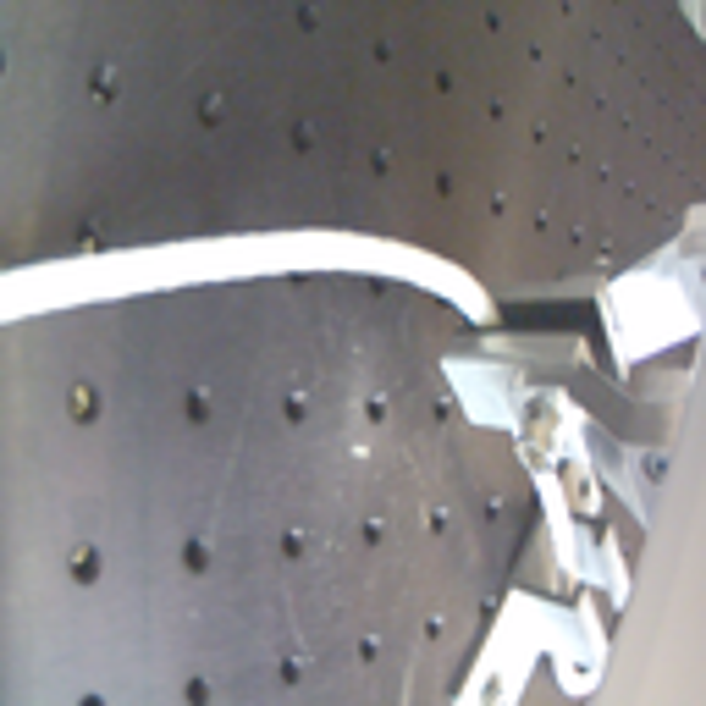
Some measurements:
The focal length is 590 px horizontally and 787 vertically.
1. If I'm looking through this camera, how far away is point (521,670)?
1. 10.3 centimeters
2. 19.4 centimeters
2
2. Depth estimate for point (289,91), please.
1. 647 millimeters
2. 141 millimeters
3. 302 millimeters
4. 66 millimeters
2
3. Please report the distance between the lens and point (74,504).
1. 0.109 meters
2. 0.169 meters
1
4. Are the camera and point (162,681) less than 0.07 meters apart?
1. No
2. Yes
1
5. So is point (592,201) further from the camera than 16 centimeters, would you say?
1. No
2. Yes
2
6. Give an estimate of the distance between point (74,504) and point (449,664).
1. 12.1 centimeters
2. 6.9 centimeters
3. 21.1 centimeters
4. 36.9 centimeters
1
